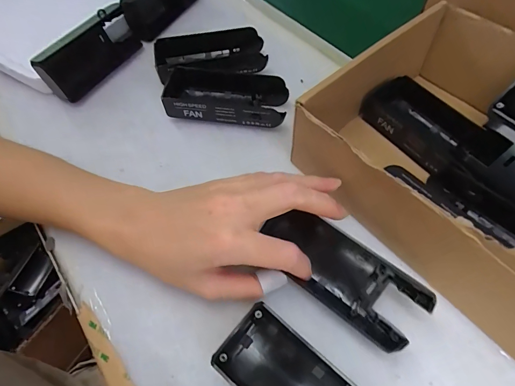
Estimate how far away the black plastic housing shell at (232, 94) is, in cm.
30.0
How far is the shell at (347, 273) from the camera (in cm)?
20.8
